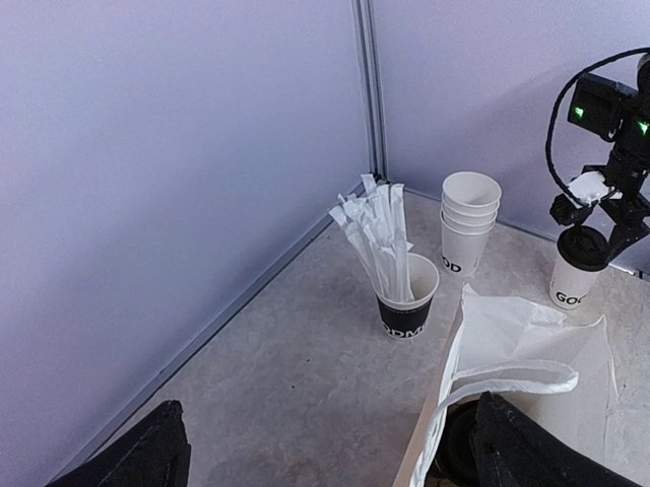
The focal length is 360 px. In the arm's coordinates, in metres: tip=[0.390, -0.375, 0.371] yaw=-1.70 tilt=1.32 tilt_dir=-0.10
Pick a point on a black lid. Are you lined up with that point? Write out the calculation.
Black lid: pixel (462, 446)
Going straight down, the gripper lands: below the image
Gap right in the image ≈ 0.090 m
Gap up in the image ≈ 0.047 m
Image right, in the arm's axes = (cos(yaw), sin(yaw)) = (cos(-1.70), sin(-1.70)) = (-0.129, -0.992)
Image up, in the arm's axes = (-sin(yaw), cos(yaw)) = (0.992, -0.129)
Move = gap right × image right + gap up × image up = 0.090 × (-0.129, -0.992) + 0.047 × (0.992, -0.129) = (0.035, -0.095) m
Target = tip + move = (0.390, -0.375) + (0.035, -0.095) = (0.425, -0.470) m
Length of the move = √(0.035² + (-0.095)²) = 0.101 m
Lined up (within 0.02 m)? 0.101 ≥ 0.02, so no
